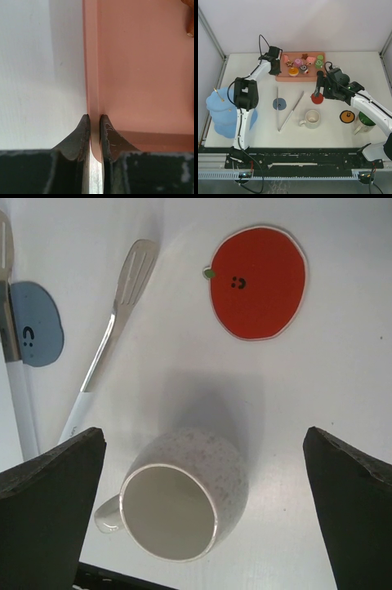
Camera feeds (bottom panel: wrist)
1. Which direction and how far sideways to align the fingertips with the red coaster seen at <257, 281> in centimetres? Answer in JSON. Count left as positive.
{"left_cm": -4.2}
2. How far to go forward till I'm level with the red coaster seen at <257, 281> in centimetres? Answer in JSON.
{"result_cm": 16.6}
3. Does the cream mug seen at <174, 500> appear on the left or right relative to the tool tip? Answer in JSON.
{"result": "left"}
4. Estimate how much forward motion is left before the fingertips draw level with the cream mug seen at <174, 500>. Use centimetres. Answer in JSON.
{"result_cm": 4.2}
